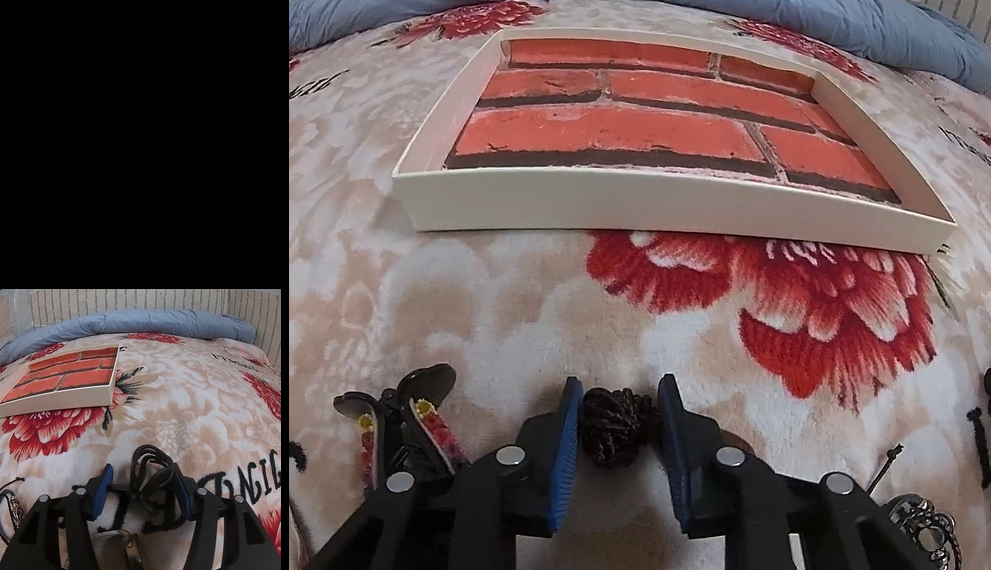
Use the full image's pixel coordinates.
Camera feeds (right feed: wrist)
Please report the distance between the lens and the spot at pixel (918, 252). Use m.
0.203 m

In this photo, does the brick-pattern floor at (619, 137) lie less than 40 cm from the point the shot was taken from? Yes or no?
Yes

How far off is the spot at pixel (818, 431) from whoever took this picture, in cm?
12.5 cm

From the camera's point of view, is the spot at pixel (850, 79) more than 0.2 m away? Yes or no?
Yes

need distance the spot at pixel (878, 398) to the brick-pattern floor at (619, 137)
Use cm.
20.5 cm

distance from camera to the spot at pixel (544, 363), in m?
0.129 m

